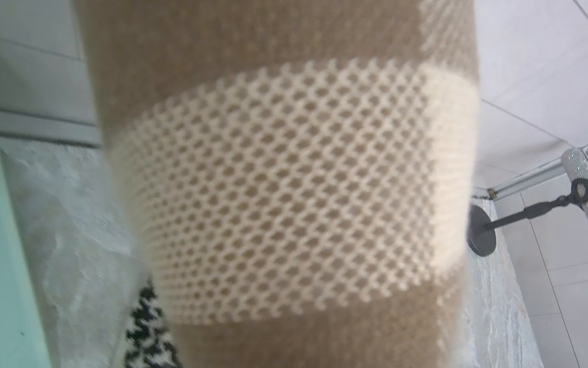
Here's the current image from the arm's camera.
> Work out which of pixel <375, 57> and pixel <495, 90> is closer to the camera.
pixel <375, 57>
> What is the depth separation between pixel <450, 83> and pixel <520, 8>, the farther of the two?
roughly 21.7 cm
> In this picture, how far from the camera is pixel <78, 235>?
roughly 30.8 cm
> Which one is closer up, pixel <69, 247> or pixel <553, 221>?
pixel <69, 247>
